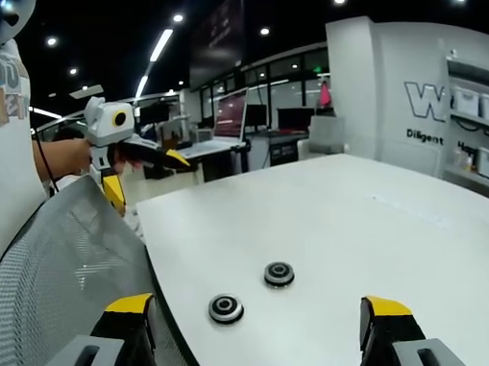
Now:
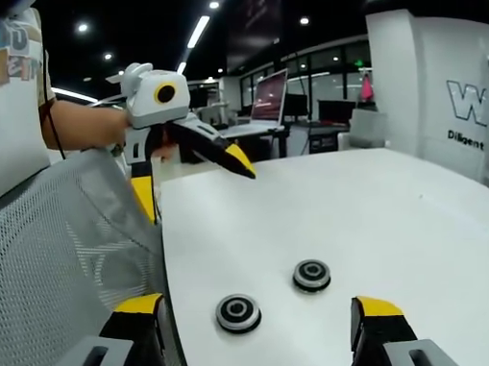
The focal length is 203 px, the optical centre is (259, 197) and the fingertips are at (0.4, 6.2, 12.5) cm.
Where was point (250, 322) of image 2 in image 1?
[235, 314]
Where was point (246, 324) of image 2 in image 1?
[232, 315]
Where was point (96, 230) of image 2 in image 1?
[90, 251]
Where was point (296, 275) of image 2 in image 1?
[266, 274]
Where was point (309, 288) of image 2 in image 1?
[278, 284]
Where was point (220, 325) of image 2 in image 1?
[212, 317]
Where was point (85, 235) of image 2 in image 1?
[82, 257]
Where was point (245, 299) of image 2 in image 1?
[230, 297]
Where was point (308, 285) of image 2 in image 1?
[277, 282]
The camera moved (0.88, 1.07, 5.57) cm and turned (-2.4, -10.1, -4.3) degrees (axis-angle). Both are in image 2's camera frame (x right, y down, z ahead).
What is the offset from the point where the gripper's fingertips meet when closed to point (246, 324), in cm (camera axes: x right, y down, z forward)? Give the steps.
Same point in image 1: (232, 315)
Lens distortion: noticeable, but triangulation still works here
With the camera's turn undone = (232, 315) rotated by (2.4, 10.1, 4.3) degrees = (260, 302)
Parallax in y = 302 − 324 = -22 px
Pixels from centre = 302 − 197 = 105 px
Depth = (focal length × move down − pixels from centre × move ahead) / parallax = (203 × 1.07 − 105 × 5.57) / (-22) = (217.21 − 584.85) / (-22) = -367.64 / (-22) = 16.7 cm
Right of the camera ≈ -1.2 cm
Down from the camera ≈ 12.1 cm
Offset = (right, down, depth) − fingertips = (-1.2, 12.1, 16.7) − (0.4, 6.2, 12.5) = (-1.6, 5.9, 4.2) cm
Between the fingers? no
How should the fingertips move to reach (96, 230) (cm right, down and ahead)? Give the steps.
Same point in image 1: (90, 251)
Lens distortion: too large to triangulate
Estimated depth ≈ 22.3 cm
Right of the camera ≈ -23.7 cm
Down from the camera ≈ 4.7 cm
Offset = (right, down, depth) − fingertips = (-23.7, 4.7, 22.3) − (0.4, 6.2, 12.5) = (-24.1, -1.5, 9.8) cm
Between the fingers? no
